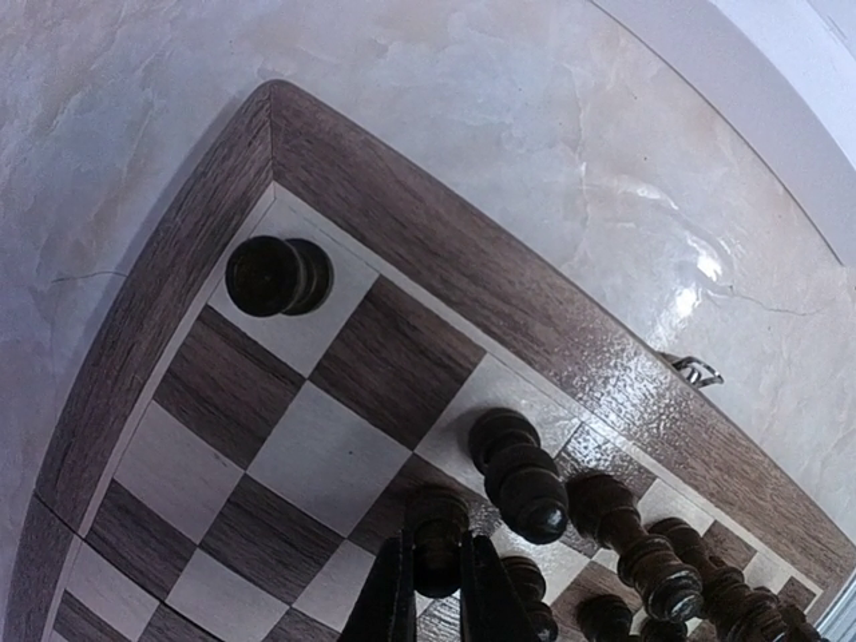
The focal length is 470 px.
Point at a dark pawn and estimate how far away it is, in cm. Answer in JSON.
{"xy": [524, 487], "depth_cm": 7.6}
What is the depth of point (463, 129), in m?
0.129
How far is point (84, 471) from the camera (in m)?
0.105
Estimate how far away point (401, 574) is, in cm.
7.7
